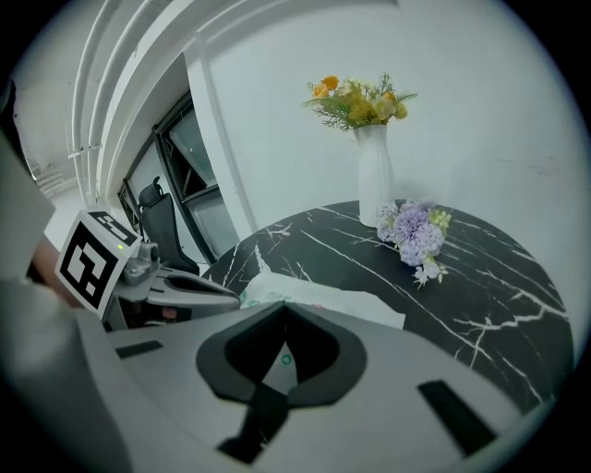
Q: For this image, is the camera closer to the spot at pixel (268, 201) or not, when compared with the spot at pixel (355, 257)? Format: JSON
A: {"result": false}
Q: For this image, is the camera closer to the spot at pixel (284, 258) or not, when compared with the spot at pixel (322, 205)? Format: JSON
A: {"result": true}
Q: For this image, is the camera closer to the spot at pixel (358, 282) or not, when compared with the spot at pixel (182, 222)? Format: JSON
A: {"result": true}
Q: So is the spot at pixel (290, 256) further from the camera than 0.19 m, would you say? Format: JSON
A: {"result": true}
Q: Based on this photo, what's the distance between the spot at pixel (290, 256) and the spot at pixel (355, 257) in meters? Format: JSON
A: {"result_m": 0.141}
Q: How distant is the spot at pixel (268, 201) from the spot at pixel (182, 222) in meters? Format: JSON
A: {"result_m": 1.214}
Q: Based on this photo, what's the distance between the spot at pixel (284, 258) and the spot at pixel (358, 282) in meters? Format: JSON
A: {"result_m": 0.166}
